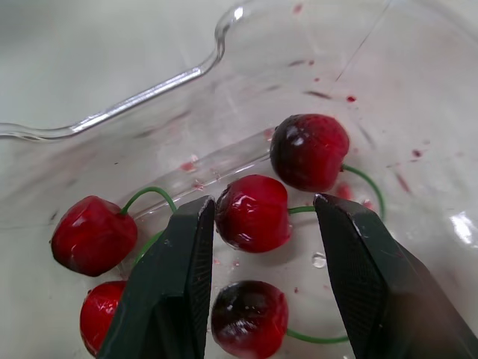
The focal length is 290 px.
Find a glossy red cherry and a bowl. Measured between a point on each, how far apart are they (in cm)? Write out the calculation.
Glossy red cherry: at (309, 143), depth ≈ 11.2 cm
Bowl: at (419, 134), depth ≈ 13.2 cm
Gap across the image ≈ 5.6 cm
Depth gap = 13.2 − 11.2 = 2.0 cm
Straight-line distance = √(gap across the image² + depth gap²) = √(5.6² + 2.0²) = 5.9 cm
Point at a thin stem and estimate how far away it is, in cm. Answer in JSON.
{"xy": [346, 167], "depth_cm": 12.9}
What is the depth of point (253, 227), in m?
0.100
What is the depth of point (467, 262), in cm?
12.4
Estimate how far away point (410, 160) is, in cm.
13.1
